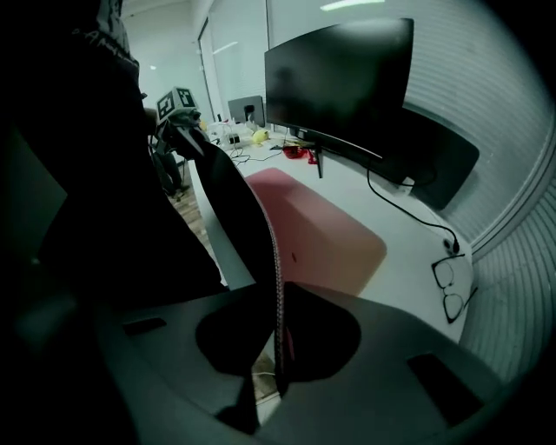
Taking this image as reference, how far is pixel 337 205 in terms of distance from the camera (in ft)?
1.073

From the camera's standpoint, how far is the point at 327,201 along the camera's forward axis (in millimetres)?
338

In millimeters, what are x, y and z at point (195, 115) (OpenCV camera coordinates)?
(-207, -252, 237)

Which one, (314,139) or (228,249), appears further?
(314,139)

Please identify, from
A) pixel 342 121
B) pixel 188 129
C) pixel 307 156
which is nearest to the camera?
pixel 188 129

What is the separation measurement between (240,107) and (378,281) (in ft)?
5.082

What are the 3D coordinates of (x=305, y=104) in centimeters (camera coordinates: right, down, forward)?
(9.0, -40.1, 37.4)

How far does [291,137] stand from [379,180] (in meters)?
0.519

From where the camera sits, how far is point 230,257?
25.0 centimetres

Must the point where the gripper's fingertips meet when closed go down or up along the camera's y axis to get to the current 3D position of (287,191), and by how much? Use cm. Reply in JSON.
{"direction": "up", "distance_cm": 13.0}

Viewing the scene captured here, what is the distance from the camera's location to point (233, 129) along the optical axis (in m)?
0.762

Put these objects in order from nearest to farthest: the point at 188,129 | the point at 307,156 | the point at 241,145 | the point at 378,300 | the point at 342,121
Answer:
the point at 378,300
the point at 188,129
the point at 342,121
the point at 307,156
the point at 241,145

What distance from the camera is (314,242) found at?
10.29 inches

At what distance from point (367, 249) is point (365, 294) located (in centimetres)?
9.4

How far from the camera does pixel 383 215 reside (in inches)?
11.63

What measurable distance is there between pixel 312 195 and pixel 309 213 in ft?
0.219

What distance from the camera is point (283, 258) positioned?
0.244 metres

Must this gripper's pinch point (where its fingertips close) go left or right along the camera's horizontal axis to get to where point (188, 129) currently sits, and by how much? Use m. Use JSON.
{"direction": "left", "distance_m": 0.212}

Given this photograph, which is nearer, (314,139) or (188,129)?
(188,129)

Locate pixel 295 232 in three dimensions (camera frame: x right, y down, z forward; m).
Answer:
(0.034, 0.031, 0.281)

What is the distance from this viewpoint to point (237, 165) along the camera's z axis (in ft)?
1.652

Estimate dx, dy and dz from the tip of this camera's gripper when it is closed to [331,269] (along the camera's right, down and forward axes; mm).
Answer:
(102, 42, 116)

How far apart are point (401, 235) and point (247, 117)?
3.137ft

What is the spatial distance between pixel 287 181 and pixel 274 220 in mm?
162

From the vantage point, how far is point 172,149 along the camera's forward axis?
253mm

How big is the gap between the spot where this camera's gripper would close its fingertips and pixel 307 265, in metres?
0.143

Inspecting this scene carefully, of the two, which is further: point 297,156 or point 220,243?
point 297,156
